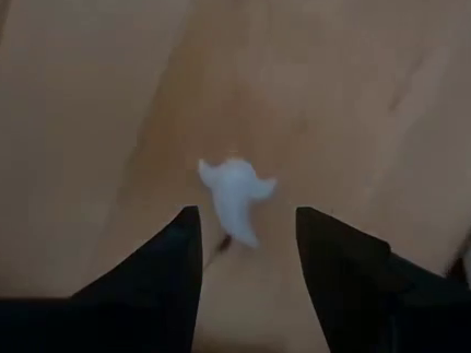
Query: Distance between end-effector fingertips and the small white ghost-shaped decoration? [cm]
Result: ~2.2 cm
